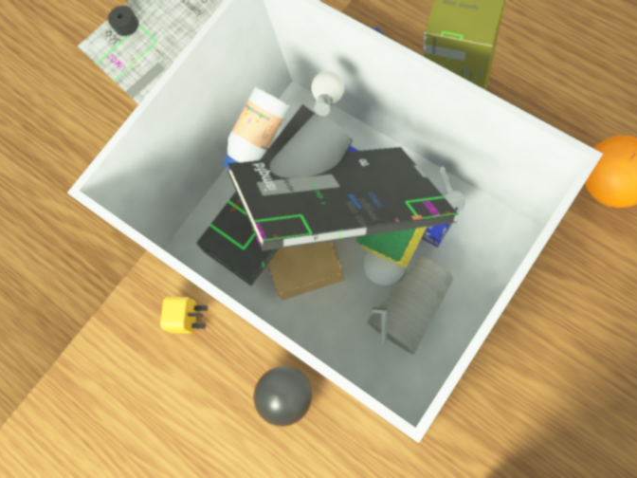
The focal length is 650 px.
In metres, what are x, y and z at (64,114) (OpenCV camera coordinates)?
(-0.637, -0.314, 1.664)

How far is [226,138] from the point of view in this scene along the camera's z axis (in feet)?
2.69

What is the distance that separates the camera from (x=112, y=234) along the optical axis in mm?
1550

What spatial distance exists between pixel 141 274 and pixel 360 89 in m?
0.36

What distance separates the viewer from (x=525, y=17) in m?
1.56

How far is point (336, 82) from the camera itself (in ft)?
2.22

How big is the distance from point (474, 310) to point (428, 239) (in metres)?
0.10

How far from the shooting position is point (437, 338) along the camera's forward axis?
759 millimetres

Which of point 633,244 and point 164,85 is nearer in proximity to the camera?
point 164,85

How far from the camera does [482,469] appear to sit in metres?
0.71

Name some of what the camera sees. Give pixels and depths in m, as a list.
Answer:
- bulb [326,91]: 0.672 m
- charger [181,315]: 0.772 m
- cup [413,304]: 0.713 m
- hex key [383,322]: 0.698 m

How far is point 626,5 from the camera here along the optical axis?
152.9 cm

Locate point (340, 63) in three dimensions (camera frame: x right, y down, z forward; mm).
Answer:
(25, -199, 735)

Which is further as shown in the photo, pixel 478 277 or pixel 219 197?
pixel 219 197

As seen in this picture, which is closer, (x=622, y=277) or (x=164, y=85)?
(x=164, y=85)

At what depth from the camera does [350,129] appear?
0.85 meters

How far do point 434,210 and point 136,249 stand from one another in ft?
3.45

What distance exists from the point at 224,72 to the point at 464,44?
0.27 meters
